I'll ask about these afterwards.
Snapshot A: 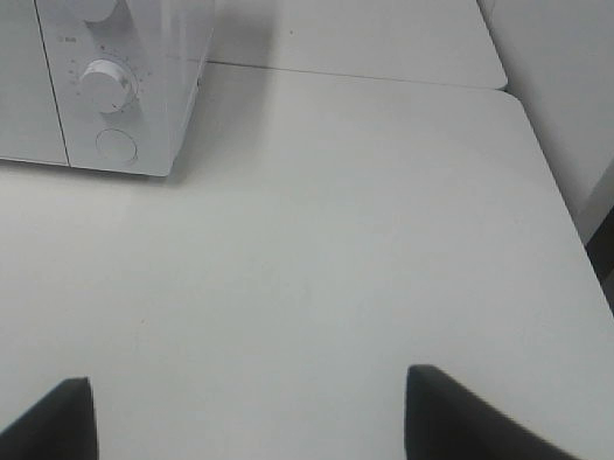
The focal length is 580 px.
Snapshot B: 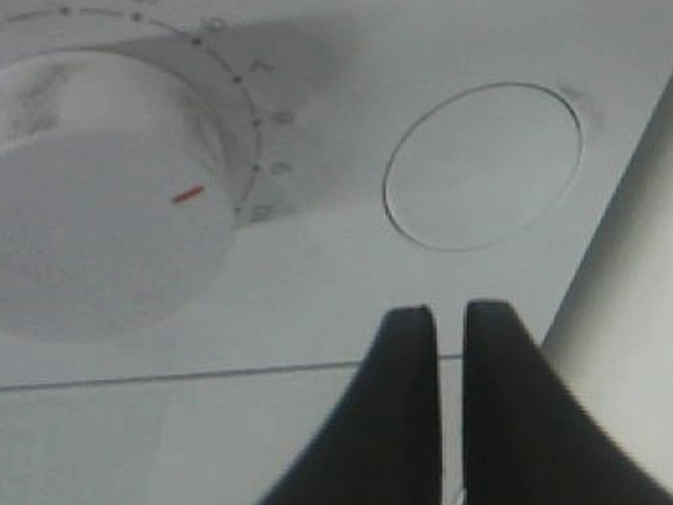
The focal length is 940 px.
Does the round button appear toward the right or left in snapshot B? right
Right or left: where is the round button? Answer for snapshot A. left
